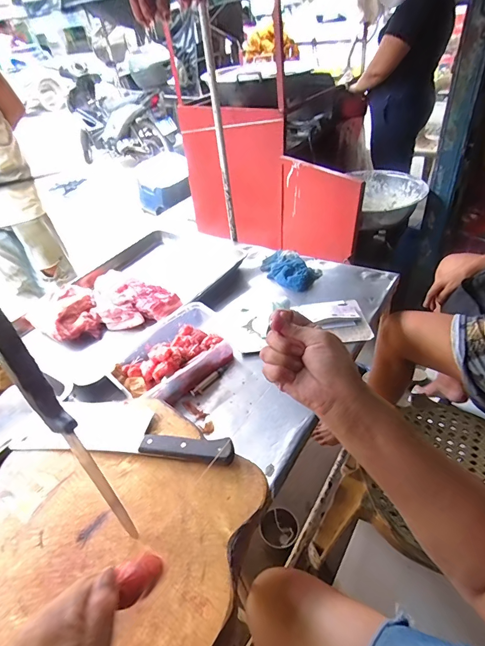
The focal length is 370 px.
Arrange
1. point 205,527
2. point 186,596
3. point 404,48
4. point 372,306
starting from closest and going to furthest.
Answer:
point 186,596 → point 205,527 → point 372,306 → point 404,48

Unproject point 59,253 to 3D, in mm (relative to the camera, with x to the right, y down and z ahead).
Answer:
(-843, -318, 1718)

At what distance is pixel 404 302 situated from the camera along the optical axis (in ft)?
5.41

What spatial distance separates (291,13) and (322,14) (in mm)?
177

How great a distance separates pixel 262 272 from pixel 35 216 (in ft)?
3.64

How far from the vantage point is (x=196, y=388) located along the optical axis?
73.1cm

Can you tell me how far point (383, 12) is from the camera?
1.76 meters

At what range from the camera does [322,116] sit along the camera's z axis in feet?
5.58

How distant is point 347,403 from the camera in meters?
0.36

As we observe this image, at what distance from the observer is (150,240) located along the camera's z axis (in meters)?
1.19

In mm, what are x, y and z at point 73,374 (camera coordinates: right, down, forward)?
(-350, 108, 765)

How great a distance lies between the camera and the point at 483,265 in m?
0.96

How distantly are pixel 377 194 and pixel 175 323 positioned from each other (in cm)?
134.6

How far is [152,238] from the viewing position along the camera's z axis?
1193 mm

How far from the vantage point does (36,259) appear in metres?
1.71

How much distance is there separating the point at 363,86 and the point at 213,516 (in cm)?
207.6

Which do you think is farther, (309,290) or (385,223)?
(385,223)

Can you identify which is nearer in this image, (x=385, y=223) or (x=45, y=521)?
(x=45, y=521)

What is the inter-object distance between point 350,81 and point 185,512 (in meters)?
2.14

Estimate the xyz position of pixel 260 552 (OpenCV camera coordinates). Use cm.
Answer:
(5.9, 73.4, 115.3)

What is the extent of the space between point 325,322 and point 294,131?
1.33 m

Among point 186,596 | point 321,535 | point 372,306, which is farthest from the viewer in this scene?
point 321,535
